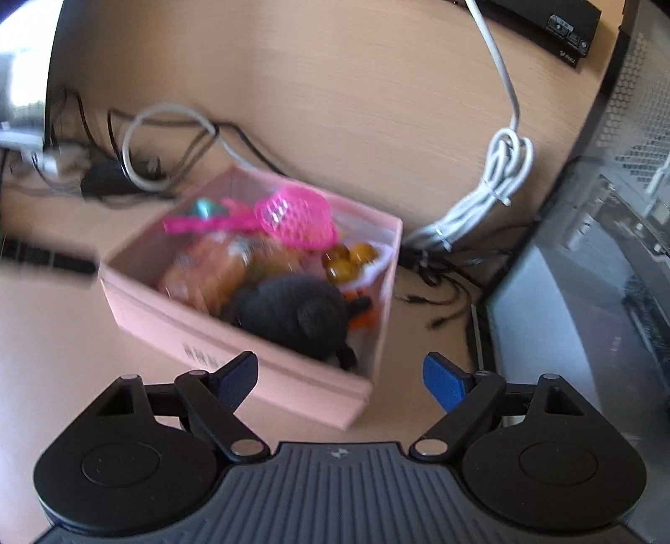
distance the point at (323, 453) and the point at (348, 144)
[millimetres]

Approx. 323 millimetres

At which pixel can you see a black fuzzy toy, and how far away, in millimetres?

(292, 317), 190 millimetres

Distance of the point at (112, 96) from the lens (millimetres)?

Approx. 305 millimetres

